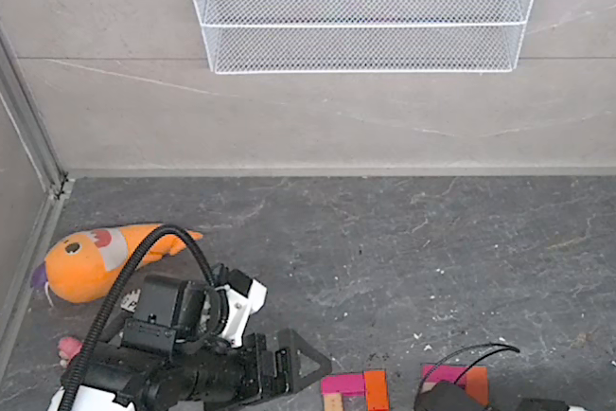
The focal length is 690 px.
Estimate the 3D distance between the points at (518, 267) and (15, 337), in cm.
78.2
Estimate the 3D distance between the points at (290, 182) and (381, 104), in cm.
21.2
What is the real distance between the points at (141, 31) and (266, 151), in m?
0.305
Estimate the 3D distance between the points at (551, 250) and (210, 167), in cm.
62.0
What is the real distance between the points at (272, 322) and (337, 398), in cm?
16.3
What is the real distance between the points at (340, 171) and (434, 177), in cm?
17.1
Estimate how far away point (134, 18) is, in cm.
102.5
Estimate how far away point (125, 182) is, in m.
1.219
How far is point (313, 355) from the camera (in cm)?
74.0
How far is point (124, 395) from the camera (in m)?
0.550
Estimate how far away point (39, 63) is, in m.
1.097
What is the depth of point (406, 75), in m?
1.111
